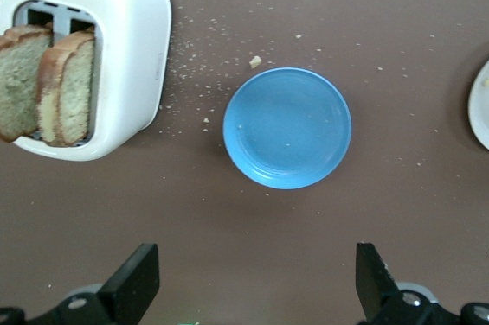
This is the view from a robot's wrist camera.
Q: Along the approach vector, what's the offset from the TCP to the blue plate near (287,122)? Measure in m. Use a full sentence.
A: The approach depth from the fingertips to the blue plate is about 0.381 meters.
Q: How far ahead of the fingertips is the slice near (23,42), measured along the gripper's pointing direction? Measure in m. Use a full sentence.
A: The approach depth from the fingertips to the slice near (23,42) is about 0.161 meters.
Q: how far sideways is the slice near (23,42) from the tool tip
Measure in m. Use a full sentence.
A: For the fingers to line up with the slice near (23,42), the hand should shift 0.232 meters left.
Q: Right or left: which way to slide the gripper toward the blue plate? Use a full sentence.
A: The side of the gripper that the blue plate is on is the right.
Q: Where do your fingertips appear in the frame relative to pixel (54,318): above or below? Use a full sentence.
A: The fingertips appear above pixel (54,318) in the frame.
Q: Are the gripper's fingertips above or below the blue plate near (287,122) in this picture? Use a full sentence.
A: In the picture, the gripper's fingertips are below the blue plate near (287,122).
